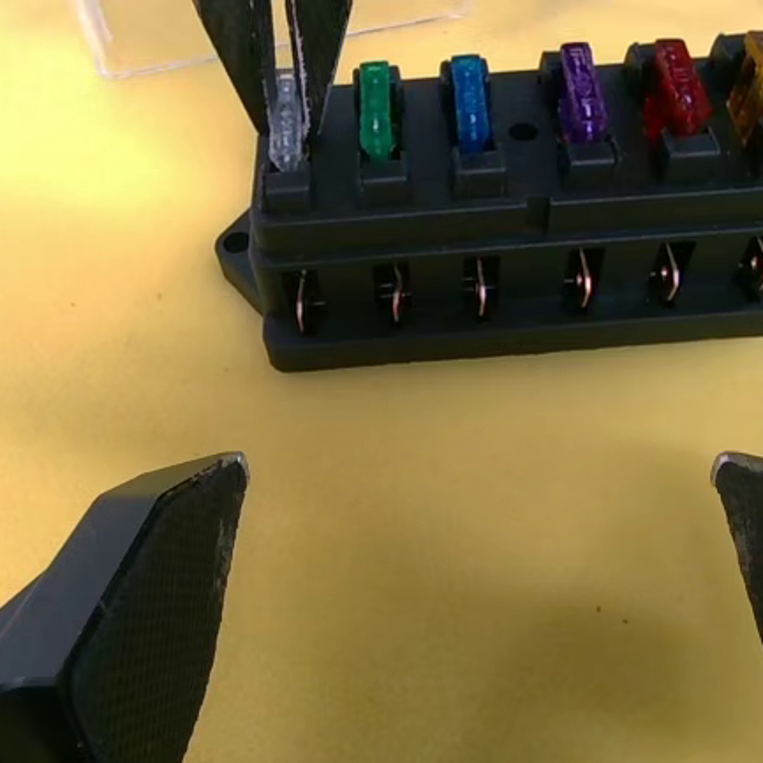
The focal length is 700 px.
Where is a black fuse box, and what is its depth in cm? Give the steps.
Pixel: (429, 254)
Edge pixels: (508, 73), (530, 351)
Span in the image = sqrt((530 - 508)^2 + (351 - 73)^2) = 279 px
Real span ≈ 5.3 cm
Distance from the camera = focal length * real span / span in the image = 700 * 5.3 / 279 = 13.3 cm
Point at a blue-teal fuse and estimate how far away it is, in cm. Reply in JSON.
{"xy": [469, 69], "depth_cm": 12.5}
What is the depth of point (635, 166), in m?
0.121
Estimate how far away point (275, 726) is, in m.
0.104
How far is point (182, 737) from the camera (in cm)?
7.7
